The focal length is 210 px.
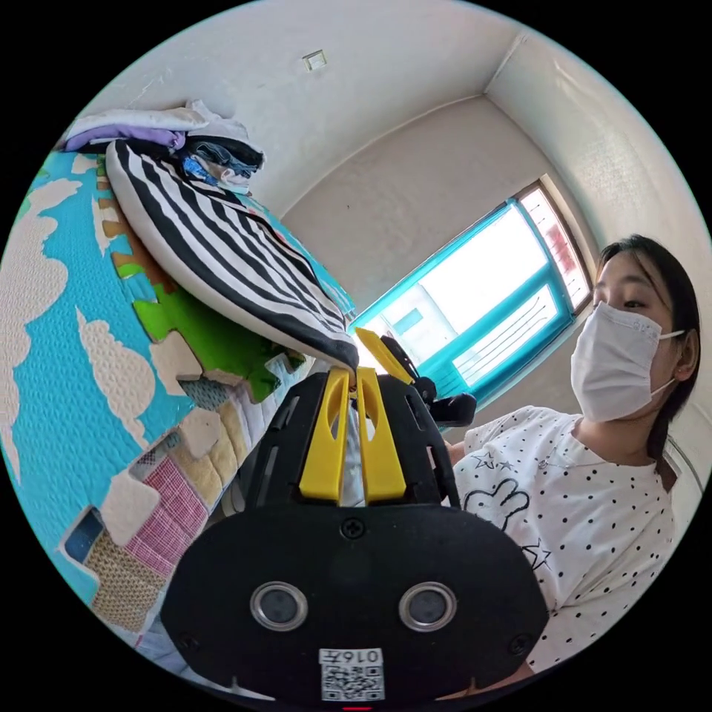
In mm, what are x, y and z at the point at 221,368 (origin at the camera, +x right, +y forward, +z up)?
(-139, 185, -5)

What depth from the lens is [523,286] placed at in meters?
1.761

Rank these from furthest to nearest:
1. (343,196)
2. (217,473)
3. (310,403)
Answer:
(343,196) > (217,473) > (310,403)

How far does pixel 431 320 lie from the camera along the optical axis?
7.347 ft

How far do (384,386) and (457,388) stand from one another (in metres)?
2.562

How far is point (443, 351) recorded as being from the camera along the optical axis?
2.224 meters

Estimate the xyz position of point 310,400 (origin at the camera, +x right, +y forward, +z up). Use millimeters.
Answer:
(-22, 95, -17)

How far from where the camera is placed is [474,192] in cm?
139.4

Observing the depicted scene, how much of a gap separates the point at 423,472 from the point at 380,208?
7.042 ft

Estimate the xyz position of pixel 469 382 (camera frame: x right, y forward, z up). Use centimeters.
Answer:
(141.1, 242.2, -24.4)

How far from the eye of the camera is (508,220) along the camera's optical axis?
4.839ft

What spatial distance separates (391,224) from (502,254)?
119.6 cm

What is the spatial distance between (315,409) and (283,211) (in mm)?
2274

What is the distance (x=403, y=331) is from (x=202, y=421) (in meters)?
2.317

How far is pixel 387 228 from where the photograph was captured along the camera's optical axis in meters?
1.687

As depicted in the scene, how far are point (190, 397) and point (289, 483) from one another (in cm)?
16.4

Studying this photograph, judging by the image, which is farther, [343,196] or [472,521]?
[343,196]

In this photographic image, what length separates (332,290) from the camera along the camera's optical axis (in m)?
0.734

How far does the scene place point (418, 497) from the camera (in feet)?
0.189

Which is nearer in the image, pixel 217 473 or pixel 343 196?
pixel 217 473

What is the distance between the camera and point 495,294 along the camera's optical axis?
6.213 feet

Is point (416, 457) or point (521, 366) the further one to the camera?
point (521, 366)

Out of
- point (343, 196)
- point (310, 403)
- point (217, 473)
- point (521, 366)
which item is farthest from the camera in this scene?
point (521, 366)
